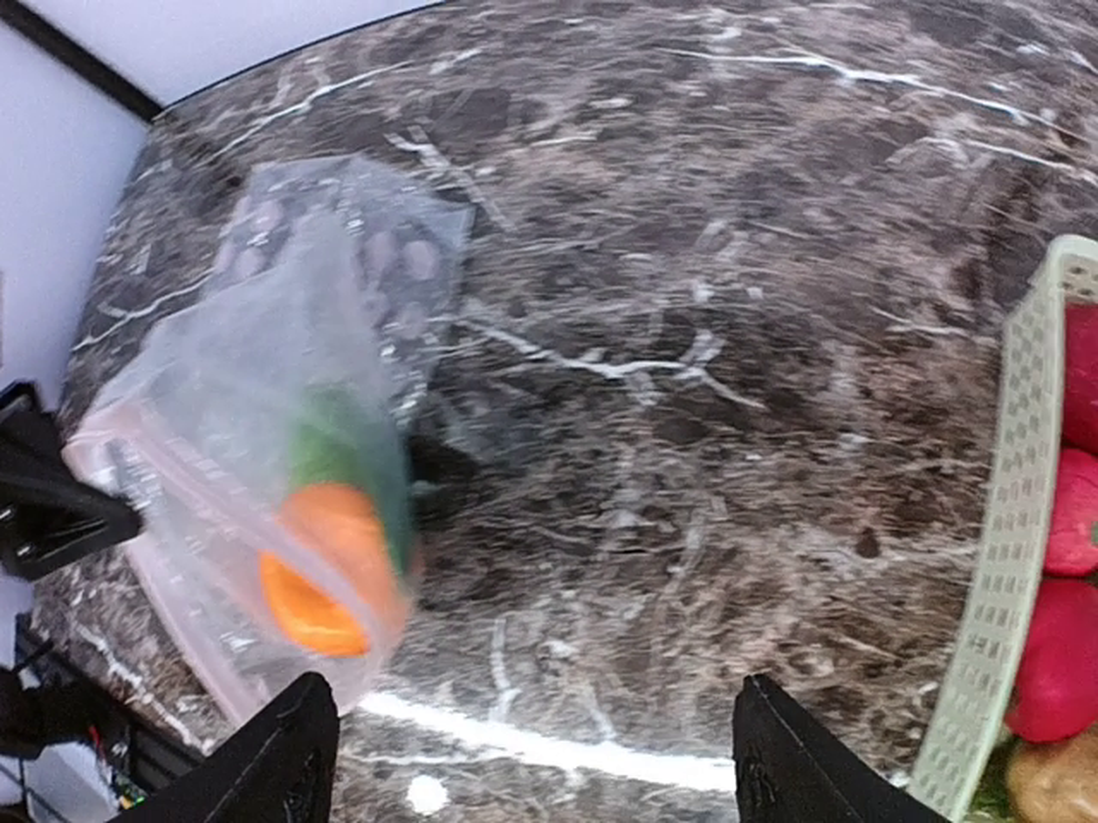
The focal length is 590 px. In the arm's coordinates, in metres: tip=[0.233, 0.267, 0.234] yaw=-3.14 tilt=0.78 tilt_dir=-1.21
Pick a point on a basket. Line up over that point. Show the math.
Basket: at (973, 695)
Where the gripper would land: (673, 614)
Error right in the image ≈ 0.148 m
Error up in the image ≈ -0.047 m
Image right, in the arm's axes = (cos(yaw), sin(yaw)) = (cos(-3.14), sin(-3.14)) = (-1.000, -0.002)
Image up, in the arm's axes = (-sin(yaw), cos(yaw)) = (0.002, -1.000)
Move = error right × image right + error up × image up = 0.148 × (-1.000, -0.002) + (-0.047) × (0.002, -1.000) = (-0.148, 0.047) m
New position = tip + move = (0.233, 0.267) + (-0.148, 0.047) = (0.085, 0.314) m
Distance to move = √((-0.148)² + 0.047²) = 0.155 m
Already lined up (within 0.02 m)? 0.155 ≥ 0.02, so no
